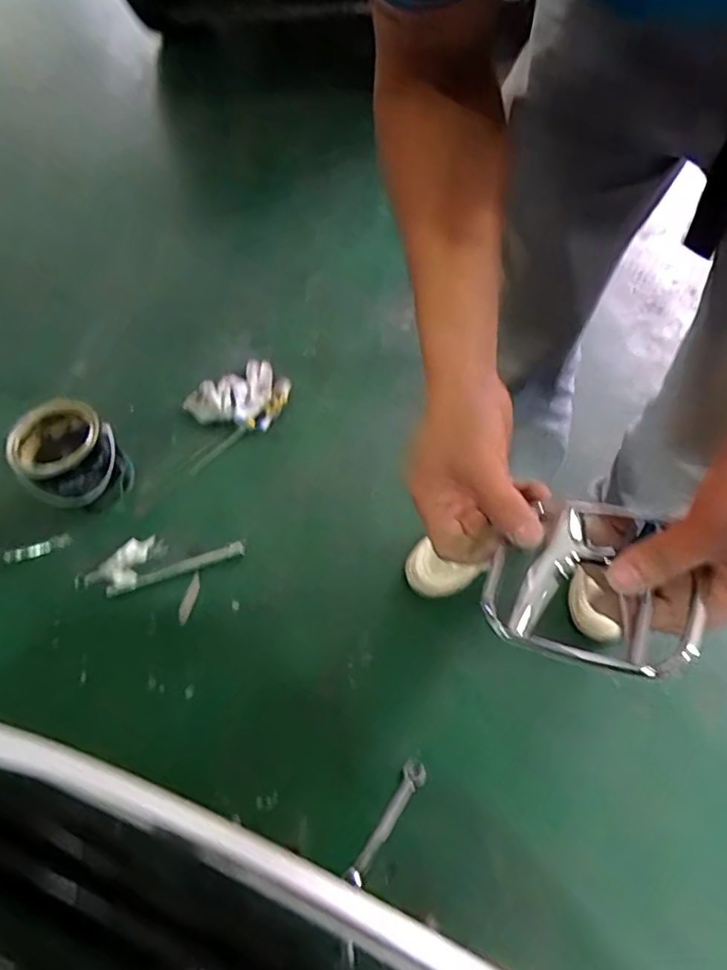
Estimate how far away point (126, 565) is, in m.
1.001
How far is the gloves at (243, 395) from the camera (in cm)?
120.7
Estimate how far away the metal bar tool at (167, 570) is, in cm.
101.1
